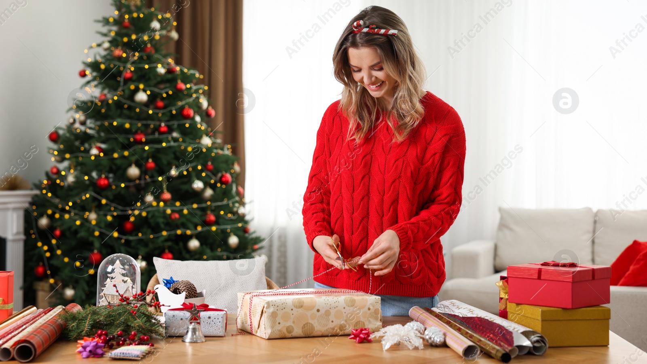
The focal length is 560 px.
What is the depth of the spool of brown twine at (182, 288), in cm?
142.0
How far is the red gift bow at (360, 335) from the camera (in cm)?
120.5
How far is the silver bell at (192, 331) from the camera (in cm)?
121.8
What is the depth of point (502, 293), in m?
1.367
